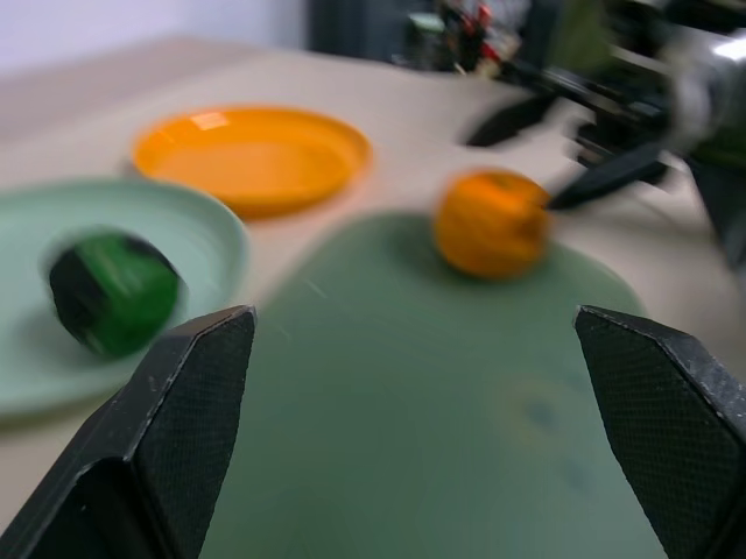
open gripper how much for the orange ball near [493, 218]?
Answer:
approximately 6.5 centimetres
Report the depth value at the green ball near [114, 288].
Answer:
approximately 19.6 centimetres
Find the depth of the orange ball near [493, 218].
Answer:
approximately 25.5 centimetres
